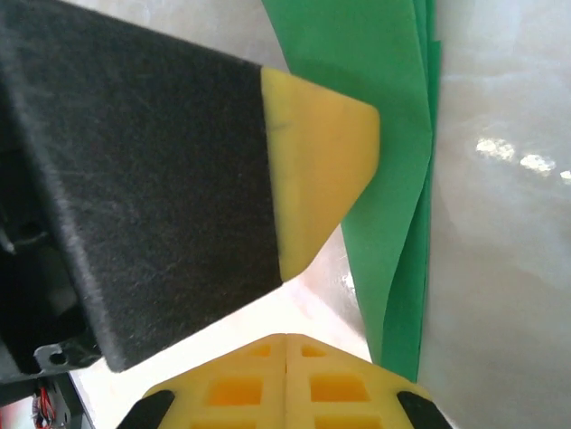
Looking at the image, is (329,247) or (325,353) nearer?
(325,353)

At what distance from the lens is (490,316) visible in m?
0.077

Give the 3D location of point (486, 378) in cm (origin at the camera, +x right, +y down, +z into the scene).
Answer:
(4.5, 3.7, 7.9)

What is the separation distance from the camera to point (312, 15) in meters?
0.095

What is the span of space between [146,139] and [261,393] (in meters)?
0.050

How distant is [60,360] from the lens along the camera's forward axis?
0.064 meters

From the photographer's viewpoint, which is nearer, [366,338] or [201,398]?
[201,398]

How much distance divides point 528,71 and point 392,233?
44 millimetres

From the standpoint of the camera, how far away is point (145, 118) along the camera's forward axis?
0.041 m

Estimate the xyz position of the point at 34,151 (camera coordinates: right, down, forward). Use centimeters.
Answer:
(-2.6, -0.6, 3.6)

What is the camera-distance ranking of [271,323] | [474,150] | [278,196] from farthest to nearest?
1. [271,323]
2. [474,150]
3. [278,196]

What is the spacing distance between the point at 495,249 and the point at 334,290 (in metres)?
0.045

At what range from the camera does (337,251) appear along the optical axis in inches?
4.08

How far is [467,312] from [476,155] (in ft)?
0.116

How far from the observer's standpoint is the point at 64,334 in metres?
0.061

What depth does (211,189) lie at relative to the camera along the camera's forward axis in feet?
0.157

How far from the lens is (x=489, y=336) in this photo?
0.078 meters

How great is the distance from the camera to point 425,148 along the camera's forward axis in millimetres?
81

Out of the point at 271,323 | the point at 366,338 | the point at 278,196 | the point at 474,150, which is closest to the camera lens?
the point at 278,196

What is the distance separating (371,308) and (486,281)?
2.9cm

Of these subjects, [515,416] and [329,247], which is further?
[329,247]

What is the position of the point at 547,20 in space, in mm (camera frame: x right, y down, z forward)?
(49, -36, 66)

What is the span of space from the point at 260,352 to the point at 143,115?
0.193 feet
